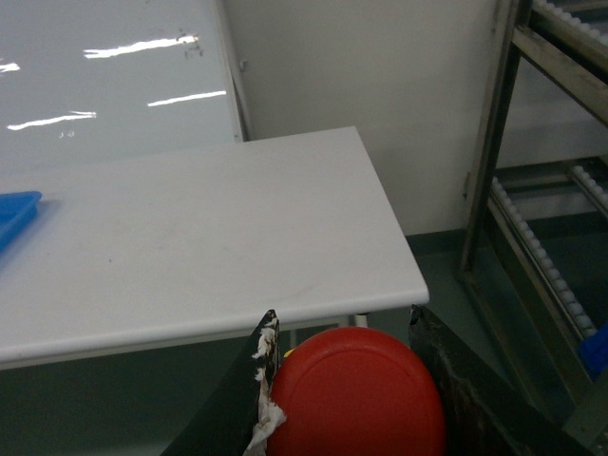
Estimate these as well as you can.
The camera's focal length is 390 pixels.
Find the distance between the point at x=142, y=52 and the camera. 77.2 centimetres.
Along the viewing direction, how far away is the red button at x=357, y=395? 7.6 centimetres.
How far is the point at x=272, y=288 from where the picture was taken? 48.9 centimetres.
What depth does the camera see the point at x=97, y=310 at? 48.7 centimetres.
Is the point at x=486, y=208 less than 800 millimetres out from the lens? Nope.
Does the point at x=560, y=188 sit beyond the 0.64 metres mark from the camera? Yep.
